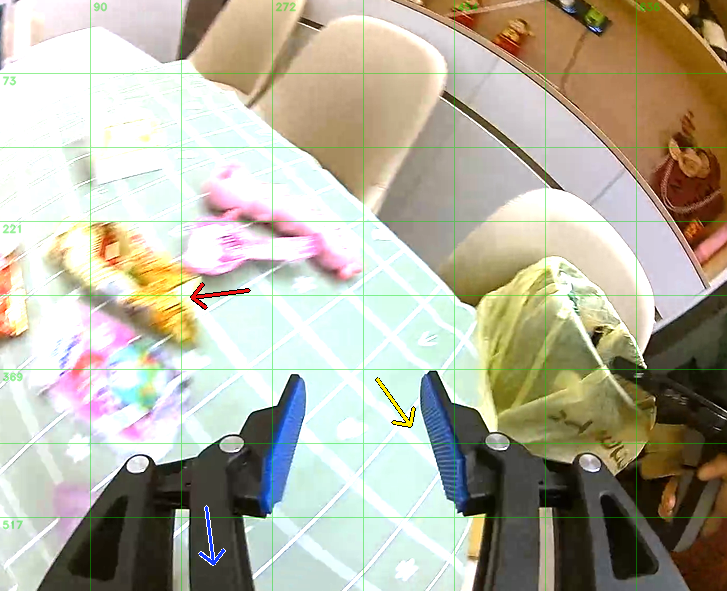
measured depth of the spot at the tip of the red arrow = 166 mm
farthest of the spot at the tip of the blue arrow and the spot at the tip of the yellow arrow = The spot at the tip of the yellow arrow
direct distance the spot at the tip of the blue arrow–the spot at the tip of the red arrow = 153 mm
